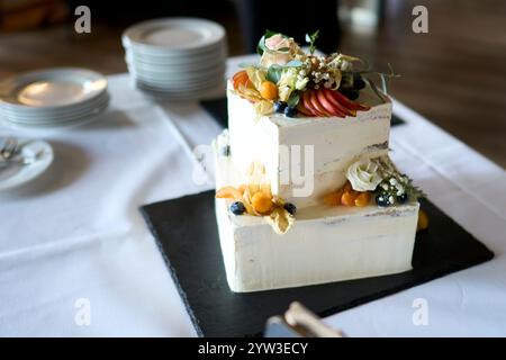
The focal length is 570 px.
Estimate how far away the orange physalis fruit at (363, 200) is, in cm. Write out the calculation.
Edge pixels: (354, 200), (371, 200)
True size ≈ 2.5 cm
Apparent size = 371 - 354 = 17 px
Distance from the camera = focal length · true size / apparent size = 570 · 2.5 / 17 = 83.8 cm
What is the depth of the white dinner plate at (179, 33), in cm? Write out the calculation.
Edge pixels: (122, 35), (226, 35)
True size ≈ 28.1 cm
Apparent size = 226 - 122 = 104 px
Distance from the camera = focal length · true size / apparent size = 570 · 28.1 / 104 = 154.0 cm
